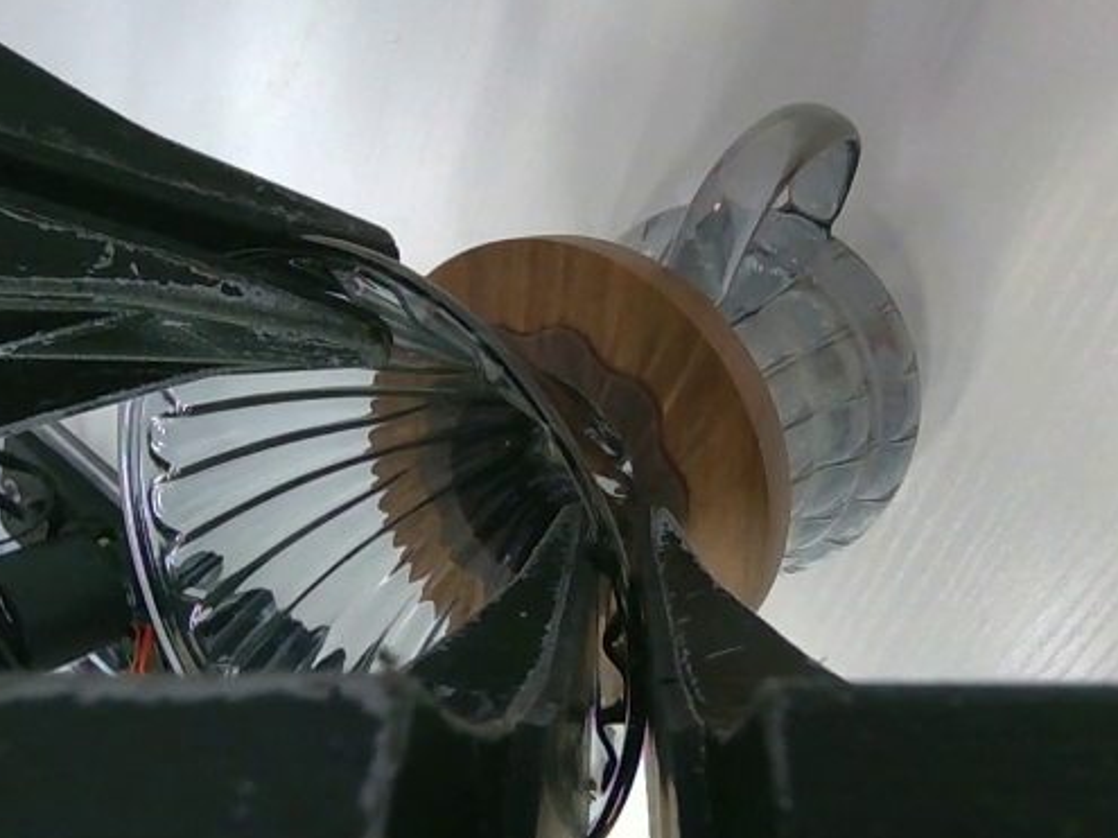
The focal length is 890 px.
To grasp the wooden collar, what opening width is needed, in centimetres? Digits only.
2.9
What's the distance from my viewpoint to the wooden collar, in centimetres? Digits only.
16.0
What is the real-world size of the wooden collar at its longest, in centimetres? Digits only.
7.3
